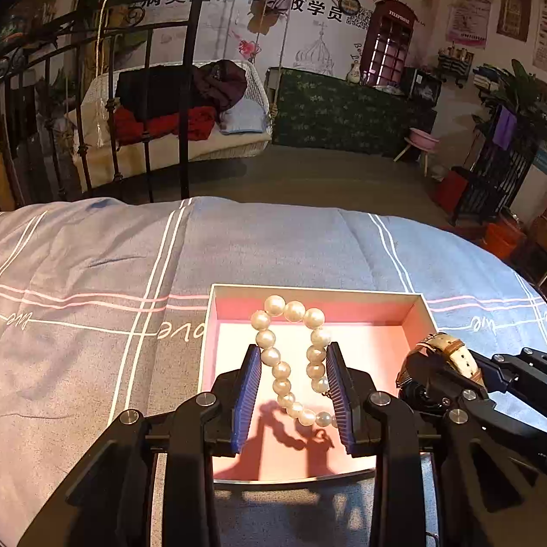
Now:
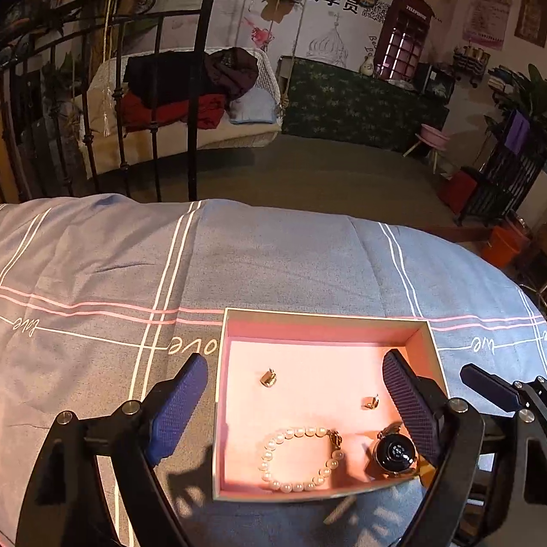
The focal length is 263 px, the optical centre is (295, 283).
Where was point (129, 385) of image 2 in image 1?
[117, 371]
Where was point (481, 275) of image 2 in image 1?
[475, 260]
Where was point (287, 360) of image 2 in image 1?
[277, 339]
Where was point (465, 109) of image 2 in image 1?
[452, 110]
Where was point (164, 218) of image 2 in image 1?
[156, 215]
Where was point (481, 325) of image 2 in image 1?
[479, 306]
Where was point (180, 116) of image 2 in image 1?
[172, 129]
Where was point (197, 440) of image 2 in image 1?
hidden
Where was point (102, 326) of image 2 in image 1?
[94, 315]
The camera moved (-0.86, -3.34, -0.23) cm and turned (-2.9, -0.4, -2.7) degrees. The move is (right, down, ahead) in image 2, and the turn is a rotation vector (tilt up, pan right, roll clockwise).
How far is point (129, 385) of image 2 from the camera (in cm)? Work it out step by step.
In image 1: (117, 371)
Lens distortion: too large to triangulate
Depth ≈ 19.9 cm
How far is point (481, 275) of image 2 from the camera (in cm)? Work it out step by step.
In image 1: (475, 260)
Lens distortion: too large to triangulate
Depth ≈ 39.8 cm
